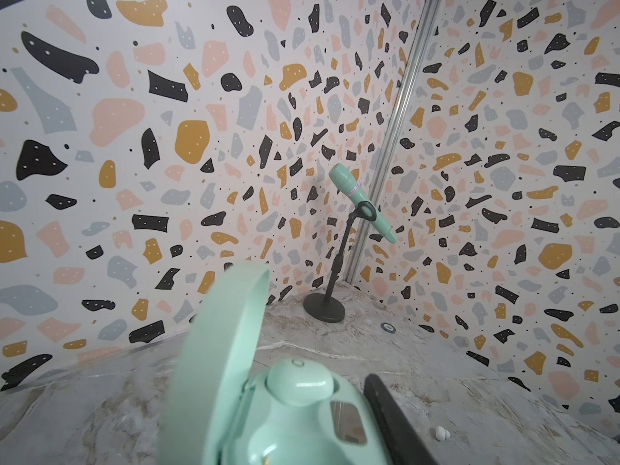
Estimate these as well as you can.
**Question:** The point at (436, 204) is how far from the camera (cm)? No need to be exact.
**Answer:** approx. 80 cm

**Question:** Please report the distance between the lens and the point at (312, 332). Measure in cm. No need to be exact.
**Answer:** approx. 59 cm

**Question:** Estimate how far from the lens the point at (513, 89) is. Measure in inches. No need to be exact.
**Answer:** approx. 27 in

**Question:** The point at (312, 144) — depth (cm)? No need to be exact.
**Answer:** approx. 62 cm

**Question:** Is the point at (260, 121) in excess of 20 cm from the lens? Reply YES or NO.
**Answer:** YES

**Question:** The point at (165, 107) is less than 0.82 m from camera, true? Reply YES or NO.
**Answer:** YES

